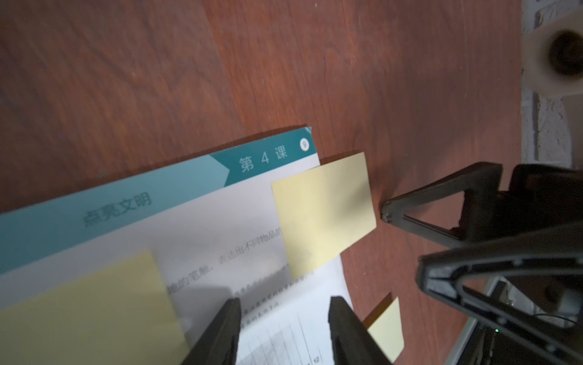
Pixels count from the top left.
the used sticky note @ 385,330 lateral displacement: Right: 8.1cm
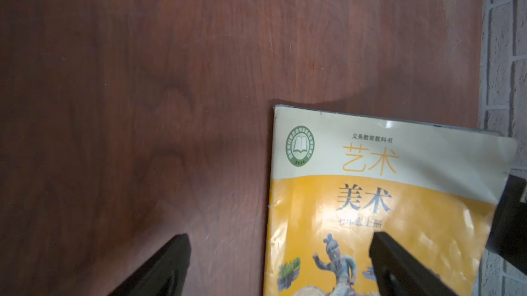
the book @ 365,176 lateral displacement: Right: 6.5cm
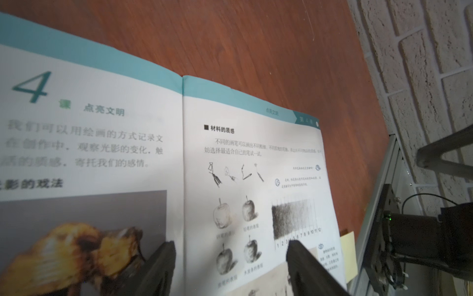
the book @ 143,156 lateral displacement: Left: 5.1cm
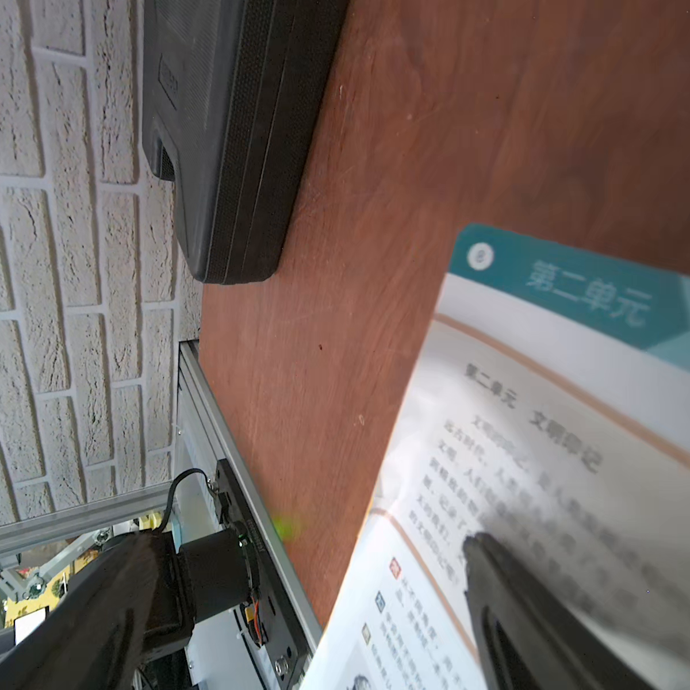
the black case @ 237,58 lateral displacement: Left: 4.0cm
